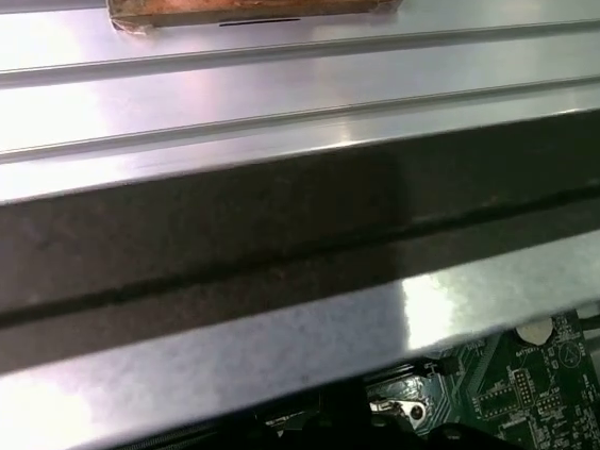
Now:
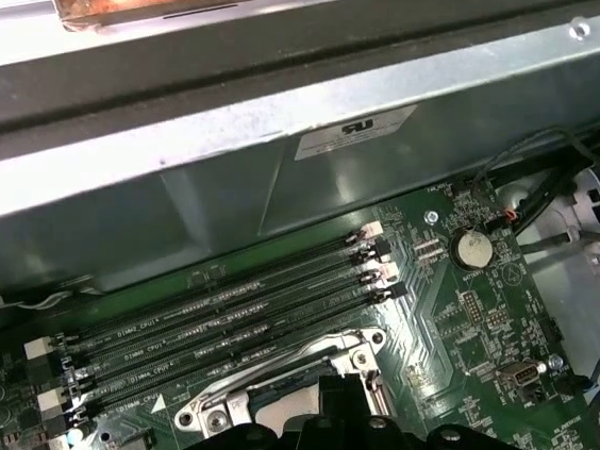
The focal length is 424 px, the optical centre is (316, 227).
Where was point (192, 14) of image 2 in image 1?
[249, 24]
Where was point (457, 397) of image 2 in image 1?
out of view
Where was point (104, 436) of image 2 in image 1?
out of view
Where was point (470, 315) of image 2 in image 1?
[520, 396]
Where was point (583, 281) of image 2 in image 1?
out of view
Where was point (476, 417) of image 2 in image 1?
out of view
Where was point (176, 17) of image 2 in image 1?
[232, 26]
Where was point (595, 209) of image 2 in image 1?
out of view
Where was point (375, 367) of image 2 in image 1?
hidden
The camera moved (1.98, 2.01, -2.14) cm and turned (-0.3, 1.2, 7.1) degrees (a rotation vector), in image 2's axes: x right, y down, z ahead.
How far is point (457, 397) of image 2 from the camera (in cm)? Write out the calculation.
Same point in image 1: out of view, so can't triangulate
Estimated depth ≈ 20.8 cm
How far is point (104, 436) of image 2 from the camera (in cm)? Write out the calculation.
Same point in image 1: out of view, so can't triangulate
Estimated depth ≈ 17.5 cm
